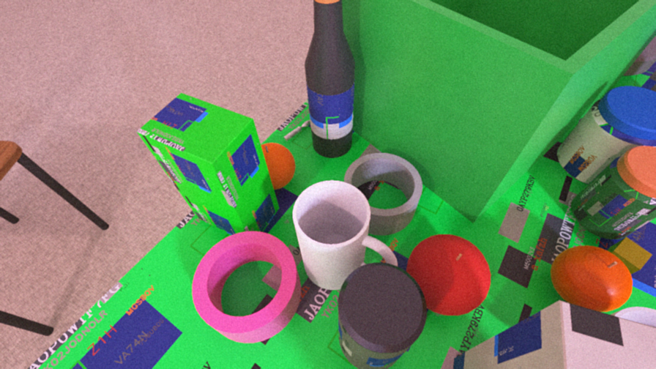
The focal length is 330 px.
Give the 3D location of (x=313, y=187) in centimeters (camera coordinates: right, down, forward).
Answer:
(-1.4, 0.3, 31.8)

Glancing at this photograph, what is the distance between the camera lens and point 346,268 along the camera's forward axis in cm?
32.6

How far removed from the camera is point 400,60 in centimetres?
35.7

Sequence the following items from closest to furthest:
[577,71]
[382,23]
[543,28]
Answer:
[577,71]
[382,23]
[543,28]

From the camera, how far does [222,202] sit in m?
0.339

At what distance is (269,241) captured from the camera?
0.357m

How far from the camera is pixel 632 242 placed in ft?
1.197

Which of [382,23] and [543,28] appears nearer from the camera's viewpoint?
[382,23]

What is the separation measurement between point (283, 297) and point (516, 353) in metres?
0.199

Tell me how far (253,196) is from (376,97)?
0.661 ft

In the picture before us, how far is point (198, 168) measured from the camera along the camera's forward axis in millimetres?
298

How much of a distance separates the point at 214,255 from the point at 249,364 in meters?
0.115

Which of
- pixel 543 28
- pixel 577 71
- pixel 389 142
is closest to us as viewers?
pixel 577 71

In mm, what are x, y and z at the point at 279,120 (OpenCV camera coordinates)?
(-236, -311, 1600)

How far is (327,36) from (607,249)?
406 mm

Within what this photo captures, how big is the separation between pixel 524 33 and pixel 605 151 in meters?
0.326

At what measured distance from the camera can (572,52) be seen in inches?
22.43

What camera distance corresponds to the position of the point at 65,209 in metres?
1.340

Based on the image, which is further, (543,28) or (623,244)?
(543,28)

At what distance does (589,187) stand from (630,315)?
16.4 cm

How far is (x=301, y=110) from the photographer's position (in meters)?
0.547

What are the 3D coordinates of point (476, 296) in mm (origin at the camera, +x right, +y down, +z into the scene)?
(138, 103, 305)

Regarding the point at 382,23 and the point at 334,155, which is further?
the point at 334,155
